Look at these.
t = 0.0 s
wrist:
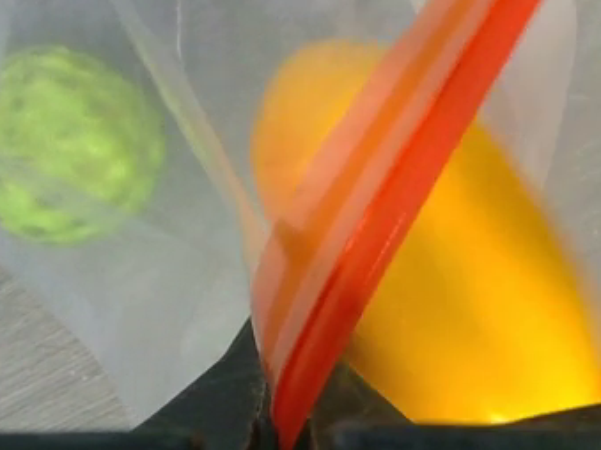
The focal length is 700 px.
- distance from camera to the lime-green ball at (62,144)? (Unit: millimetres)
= 310
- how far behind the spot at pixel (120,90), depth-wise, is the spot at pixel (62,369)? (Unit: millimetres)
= 50
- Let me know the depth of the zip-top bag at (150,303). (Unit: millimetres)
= 344
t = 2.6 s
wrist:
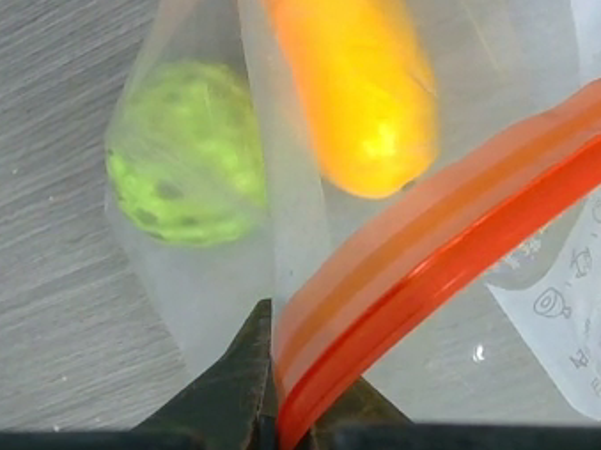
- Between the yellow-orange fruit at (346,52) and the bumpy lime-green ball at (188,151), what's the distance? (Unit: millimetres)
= 85
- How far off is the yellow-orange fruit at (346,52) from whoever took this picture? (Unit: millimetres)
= 260
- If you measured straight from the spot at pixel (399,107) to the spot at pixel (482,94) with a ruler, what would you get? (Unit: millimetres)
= 70
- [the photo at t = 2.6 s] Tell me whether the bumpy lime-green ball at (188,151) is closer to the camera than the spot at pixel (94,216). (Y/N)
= Y
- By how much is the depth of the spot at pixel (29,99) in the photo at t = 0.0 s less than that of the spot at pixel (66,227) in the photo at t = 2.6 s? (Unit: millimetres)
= 49
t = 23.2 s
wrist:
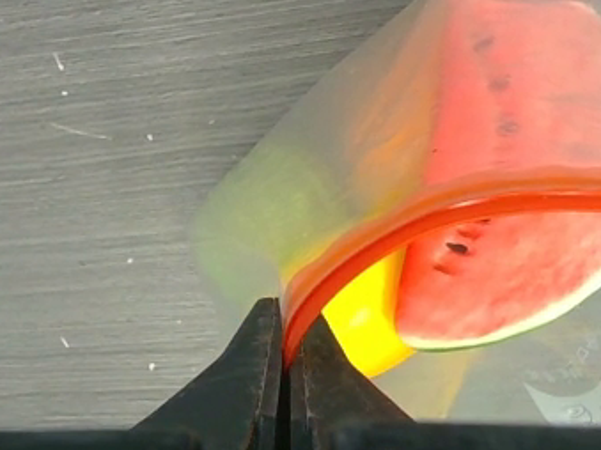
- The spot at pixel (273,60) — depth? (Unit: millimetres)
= 370
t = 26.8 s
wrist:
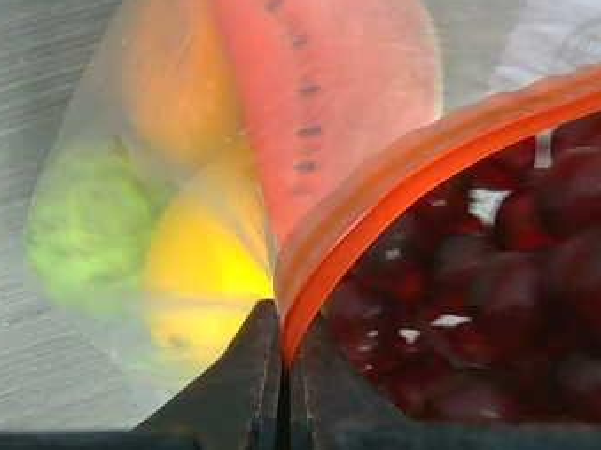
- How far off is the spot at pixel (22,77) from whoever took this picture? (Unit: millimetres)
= 341
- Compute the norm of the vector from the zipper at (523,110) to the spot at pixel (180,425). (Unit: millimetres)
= 81
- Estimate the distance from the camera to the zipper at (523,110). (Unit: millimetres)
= 124
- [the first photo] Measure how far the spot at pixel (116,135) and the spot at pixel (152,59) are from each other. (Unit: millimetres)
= 38
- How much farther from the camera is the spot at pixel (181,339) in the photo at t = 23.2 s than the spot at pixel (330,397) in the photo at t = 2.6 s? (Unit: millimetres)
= 315
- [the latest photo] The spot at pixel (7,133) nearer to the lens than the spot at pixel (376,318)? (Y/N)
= N
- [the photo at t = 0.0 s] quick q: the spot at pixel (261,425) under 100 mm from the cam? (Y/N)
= Y
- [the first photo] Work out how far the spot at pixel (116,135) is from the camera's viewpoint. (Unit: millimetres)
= 311
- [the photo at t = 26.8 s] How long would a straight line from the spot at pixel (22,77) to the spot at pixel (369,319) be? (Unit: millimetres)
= 269
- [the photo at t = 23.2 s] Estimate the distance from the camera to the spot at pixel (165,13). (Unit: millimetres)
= 374
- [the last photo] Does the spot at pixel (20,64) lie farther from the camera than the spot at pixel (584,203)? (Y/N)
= Y
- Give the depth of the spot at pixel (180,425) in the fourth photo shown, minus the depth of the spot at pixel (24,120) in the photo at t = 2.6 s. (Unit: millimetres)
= -258
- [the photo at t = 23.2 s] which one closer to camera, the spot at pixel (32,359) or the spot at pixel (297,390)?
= spot at pixel (297,390)
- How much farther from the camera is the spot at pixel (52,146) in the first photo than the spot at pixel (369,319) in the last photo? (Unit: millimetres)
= 172
